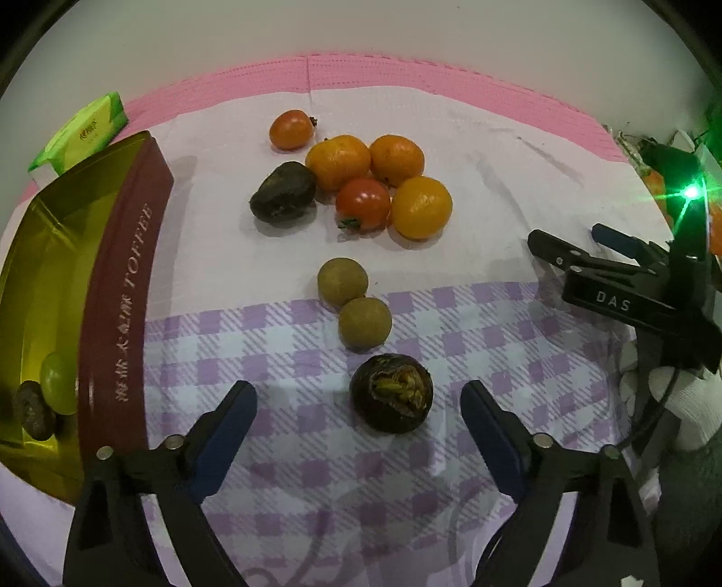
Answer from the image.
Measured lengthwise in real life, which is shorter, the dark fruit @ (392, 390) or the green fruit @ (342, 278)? green fruit
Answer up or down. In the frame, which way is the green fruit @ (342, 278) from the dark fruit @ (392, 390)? up
